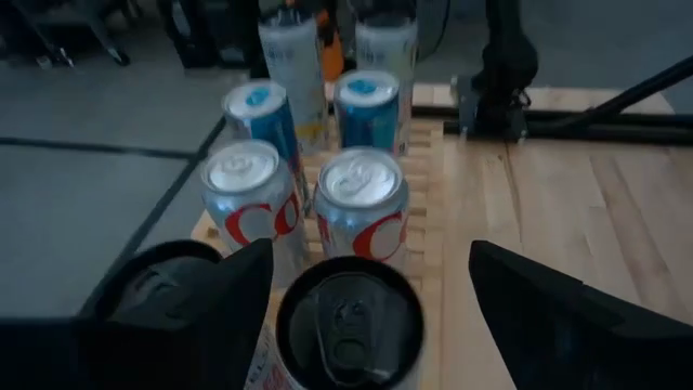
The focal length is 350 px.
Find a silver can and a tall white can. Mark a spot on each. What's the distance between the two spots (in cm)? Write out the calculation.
Silver can: pixel (362, 189), depth: about 21.7 cm
Tall white can: pixel (386, 31), depth: about 30.1 cm
Gap in the image plane: about 14.0 cm
Depth gap = 30.1 - 21.7 = 8.4 cm
Total distance = sqrt(gap in the image plane^2 + depth gap^2) = sqrt(14.0^2 + 8.4^2) = 16.3 cm
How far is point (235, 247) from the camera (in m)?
0.244
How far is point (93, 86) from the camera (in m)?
2.917
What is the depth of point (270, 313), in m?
0.290
